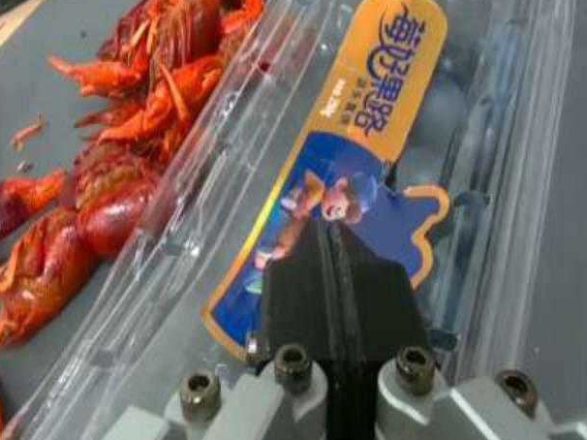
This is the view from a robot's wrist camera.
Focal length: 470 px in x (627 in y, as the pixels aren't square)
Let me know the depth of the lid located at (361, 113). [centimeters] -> 16.2 cm
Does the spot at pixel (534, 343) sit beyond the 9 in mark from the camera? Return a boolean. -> false
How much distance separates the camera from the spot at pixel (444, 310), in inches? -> 5.6 in
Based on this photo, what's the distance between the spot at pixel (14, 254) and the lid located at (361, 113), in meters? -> 0.151 m
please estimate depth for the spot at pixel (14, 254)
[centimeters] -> 19.6 cm
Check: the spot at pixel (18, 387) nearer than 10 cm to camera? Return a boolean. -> false
